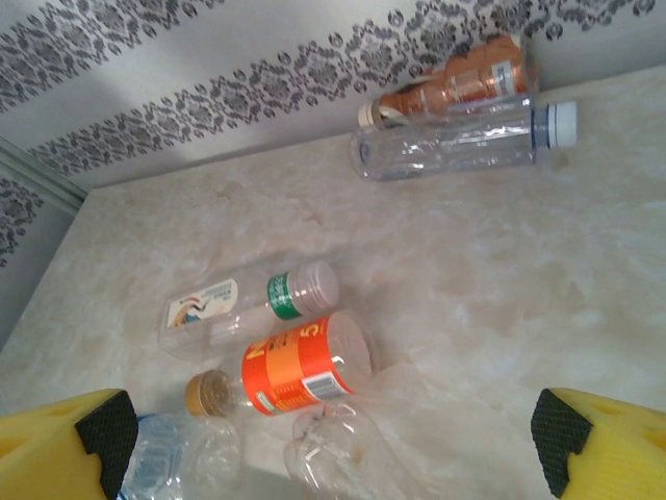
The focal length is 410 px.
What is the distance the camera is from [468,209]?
34.1 cm

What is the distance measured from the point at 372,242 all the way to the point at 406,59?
0.177 metres

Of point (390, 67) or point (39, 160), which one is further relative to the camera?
point (39, 160)

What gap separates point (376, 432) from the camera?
0.287 metres

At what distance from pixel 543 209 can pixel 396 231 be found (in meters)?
0.118

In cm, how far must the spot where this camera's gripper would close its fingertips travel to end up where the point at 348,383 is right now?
18.2

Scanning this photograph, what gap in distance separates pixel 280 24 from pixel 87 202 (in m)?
0.515

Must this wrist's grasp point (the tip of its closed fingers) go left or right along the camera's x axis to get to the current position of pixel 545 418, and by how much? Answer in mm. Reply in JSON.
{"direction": "right", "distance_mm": 46}

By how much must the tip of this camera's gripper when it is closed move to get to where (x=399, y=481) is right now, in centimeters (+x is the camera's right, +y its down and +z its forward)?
(4.2, 11.3, 17.3)

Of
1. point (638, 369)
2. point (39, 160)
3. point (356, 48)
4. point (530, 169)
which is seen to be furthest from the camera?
point (39, 160)

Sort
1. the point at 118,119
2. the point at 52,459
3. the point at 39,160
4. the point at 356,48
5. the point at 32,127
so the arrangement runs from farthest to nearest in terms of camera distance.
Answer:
1. the point at 39,160
2. the point at 32,127
3. the point at 118,119
4. the point at 356,48
5. the point at 52,459

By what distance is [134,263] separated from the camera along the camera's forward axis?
1.779 feet

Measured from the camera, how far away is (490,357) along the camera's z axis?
27.7 cm

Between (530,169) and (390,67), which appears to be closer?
(530,169)

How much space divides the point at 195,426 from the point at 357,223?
0.228 m

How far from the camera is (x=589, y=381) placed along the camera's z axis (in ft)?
0.800

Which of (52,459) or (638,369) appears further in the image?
(638,369)

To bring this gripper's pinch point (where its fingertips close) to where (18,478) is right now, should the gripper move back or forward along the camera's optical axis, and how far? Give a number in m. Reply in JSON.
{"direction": "back", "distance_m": 0.033}

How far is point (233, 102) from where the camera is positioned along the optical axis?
0.480 m

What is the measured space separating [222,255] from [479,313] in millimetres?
289

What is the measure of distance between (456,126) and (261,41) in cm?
20.9

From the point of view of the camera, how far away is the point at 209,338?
0.348 m

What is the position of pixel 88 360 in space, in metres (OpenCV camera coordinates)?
(-0.294, 0.128, 0.488)

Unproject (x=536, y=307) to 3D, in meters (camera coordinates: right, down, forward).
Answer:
(0.139, 0.036, 0.278)

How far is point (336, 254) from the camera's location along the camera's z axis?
38.5cm

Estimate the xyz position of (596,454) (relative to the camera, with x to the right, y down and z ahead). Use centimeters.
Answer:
(4.8, 3.6, 7.3)

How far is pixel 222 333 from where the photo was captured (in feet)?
1.126
